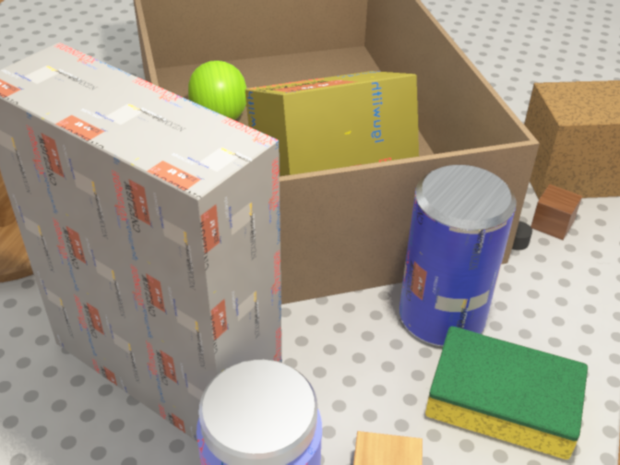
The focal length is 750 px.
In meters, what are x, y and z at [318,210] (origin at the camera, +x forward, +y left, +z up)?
(0.526, -0.006, 0.015)

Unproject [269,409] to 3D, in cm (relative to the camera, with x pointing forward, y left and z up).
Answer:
(39.0, 2.1, -9.1)

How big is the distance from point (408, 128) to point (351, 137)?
0.190ft

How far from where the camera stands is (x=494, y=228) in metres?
0.473

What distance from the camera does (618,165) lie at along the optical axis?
2.163 feet

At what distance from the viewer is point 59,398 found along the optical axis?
513 millimetres

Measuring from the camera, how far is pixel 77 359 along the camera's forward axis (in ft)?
1.766

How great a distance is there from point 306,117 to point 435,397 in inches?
8.88

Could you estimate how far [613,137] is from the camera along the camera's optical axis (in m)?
0.638

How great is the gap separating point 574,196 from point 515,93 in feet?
0.708

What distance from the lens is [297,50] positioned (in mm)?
866

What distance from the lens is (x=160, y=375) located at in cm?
46.5

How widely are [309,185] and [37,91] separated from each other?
185mm

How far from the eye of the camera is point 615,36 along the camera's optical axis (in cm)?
92.1

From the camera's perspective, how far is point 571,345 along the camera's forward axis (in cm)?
55.3

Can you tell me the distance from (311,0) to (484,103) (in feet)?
1.007

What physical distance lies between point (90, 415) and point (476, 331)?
0.898ft

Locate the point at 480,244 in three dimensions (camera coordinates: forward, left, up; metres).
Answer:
(0.479, -0.109, -0.008)
